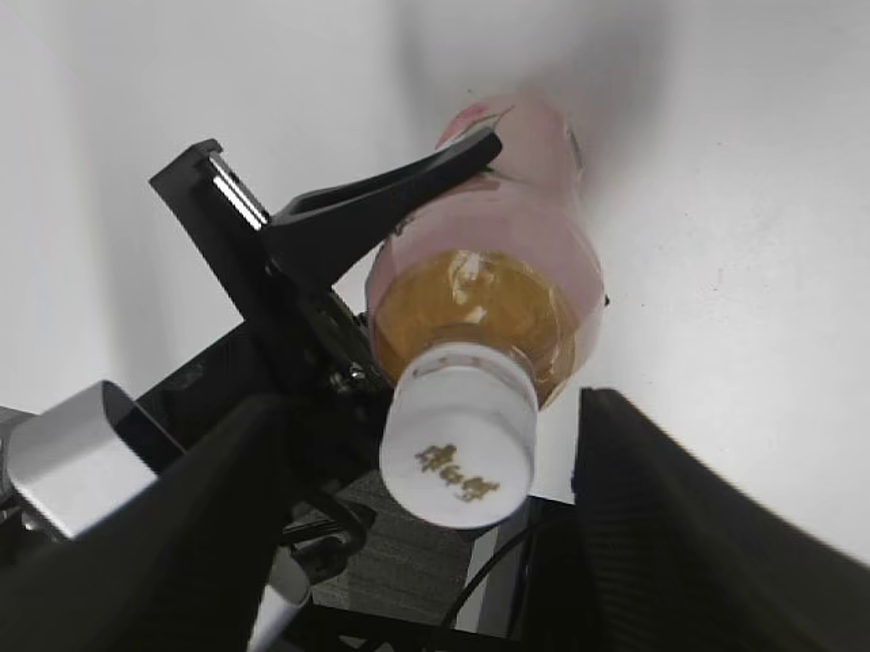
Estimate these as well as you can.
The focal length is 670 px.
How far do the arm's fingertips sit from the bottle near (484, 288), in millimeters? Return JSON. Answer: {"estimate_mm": 61}
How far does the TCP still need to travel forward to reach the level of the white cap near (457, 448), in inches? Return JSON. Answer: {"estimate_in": 0.5}
